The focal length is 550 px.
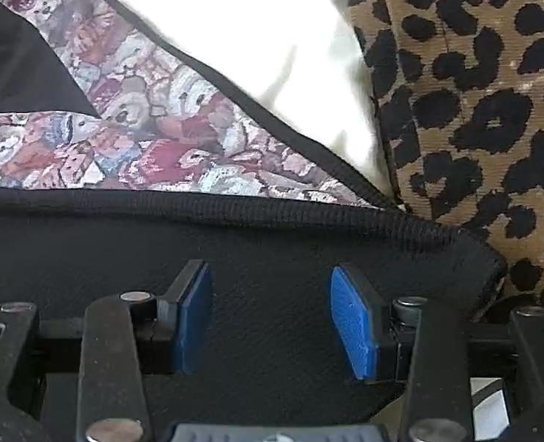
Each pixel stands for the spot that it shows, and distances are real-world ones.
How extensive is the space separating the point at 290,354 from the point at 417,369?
0.131 meters

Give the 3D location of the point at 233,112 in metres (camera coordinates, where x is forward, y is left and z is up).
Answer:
(0.286, 0.021, 0.057)

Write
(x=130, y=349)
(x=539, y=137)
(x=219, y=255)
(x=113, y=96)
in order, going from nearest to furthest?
(x=130, y=349) → (x=539, y=137) → (x=219, y=255) → (x=113, y=96)

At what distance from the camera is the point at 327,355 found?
0.645 feet

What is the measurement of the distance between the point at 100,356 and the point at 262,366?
0.131 meters

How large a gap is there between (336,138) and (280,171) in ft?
0.103

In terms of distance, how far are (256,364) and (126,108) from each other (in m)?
0.184

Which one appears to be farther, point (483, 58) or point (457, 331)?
point (483, 58)

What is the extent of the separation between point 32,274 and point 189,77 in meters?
0.145

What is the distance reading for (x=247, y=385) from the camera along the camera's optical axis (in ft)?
0.652

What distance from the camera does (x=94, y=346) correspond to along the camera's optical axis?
8.1 cm

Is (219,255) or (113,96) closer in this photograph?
(219,255)

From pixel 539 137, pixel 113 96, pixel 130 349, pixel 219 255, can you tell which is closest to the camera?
pixel 130 349

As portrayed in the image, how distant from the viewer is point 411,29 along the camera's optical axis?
0.204m

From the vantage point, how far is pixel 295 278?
0.216m

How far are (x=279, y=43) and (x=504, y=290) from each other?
0.614ft

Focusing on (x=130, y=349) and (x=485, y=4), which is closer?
(x=130, y=349)

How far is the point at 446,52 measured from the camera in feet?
0.663

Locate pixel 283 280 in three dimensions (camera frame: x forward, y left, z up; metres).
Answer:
(0.217, -0.004, -0.024)

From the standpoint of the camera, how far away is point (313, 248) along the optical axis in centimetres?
21.9

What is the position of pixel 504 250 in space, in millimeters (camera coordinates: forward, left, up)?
(204, -91, -14)

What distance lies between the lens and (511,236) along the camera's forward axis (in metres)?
0.202

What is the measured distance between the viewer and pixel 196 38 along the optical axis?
13.22 inches
